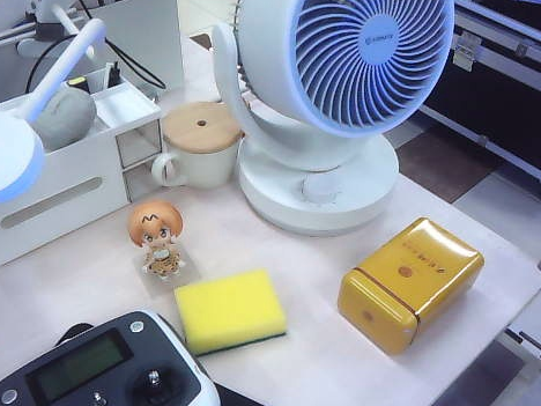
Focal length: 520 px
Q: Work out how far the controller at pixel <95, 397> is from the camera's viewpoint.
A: 431 millimetres
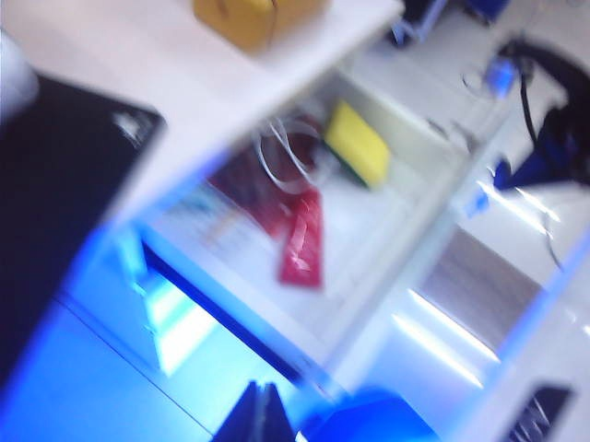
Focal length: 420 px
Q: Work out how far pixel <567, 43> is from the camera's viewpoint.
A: 2177 millimetres
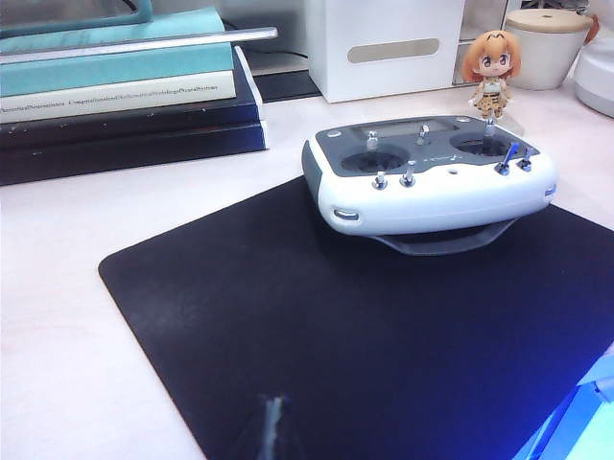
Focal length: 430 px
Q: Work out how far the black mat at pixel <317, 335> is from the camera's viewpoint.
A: 261 millimetres
